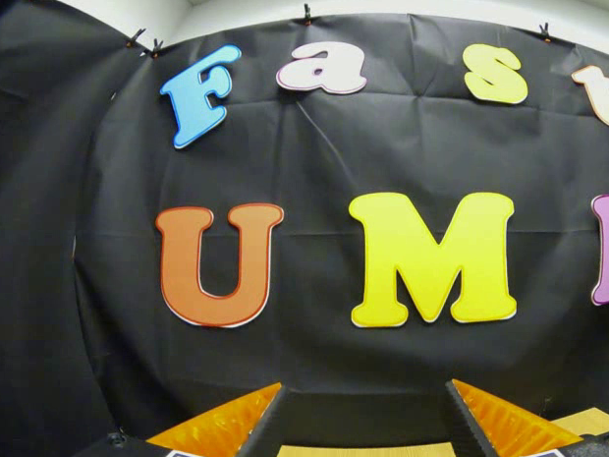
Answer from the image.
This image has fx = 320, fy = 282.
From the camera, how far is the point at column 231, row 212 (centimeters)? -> 66.0 cm
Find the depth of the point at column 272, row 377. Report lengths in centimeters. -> 56.6 cm
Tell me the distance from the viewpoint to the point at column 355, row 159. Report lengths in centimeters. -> 63.5 cm
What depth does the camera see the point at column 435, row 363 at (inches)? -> 20.0 in
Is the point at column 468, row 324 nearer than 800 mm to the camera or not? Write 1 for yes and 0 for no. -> 1
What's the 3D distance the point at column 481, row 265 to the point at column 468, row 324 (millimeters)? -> 135 mm
